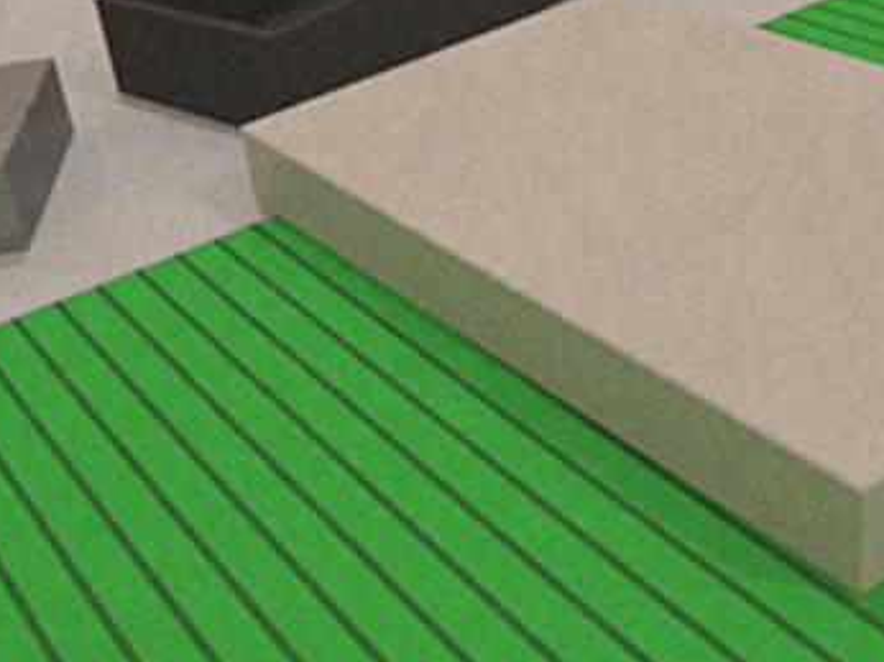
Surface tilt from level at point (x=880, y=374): 0 degrees
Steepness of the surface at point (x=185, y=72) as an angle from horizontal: 90 degrees
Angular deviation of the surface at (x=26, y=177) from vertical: 0 degrees
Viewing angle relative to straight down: 59 degrees
